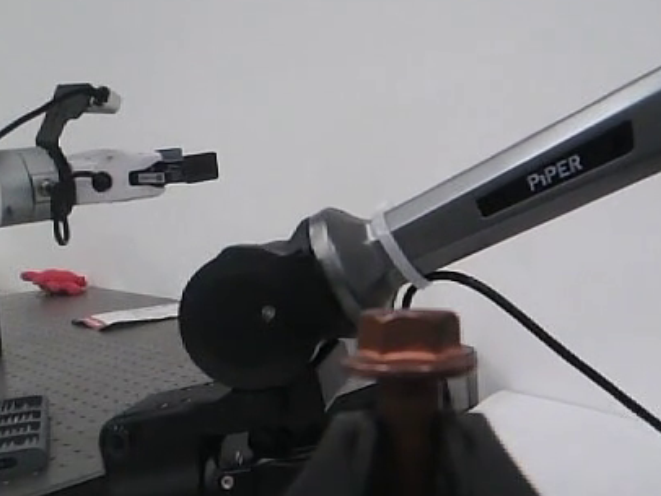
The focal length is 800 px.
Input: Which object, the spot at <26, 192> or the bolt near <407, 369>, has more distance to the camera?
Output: the spot at <26, 192>
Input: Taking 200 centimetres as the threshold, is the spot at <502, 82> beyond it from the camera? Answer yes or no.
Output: no
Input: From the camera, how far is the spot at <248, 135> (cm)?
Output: ~129.3 centimetres
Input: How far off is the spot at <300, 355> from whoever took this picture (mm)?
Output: ~393 millimetres
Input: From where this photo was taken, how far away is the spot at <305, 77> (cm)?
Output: ~117.2 centimetres
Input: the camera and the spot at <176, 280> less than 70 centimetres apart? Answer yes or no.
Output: no
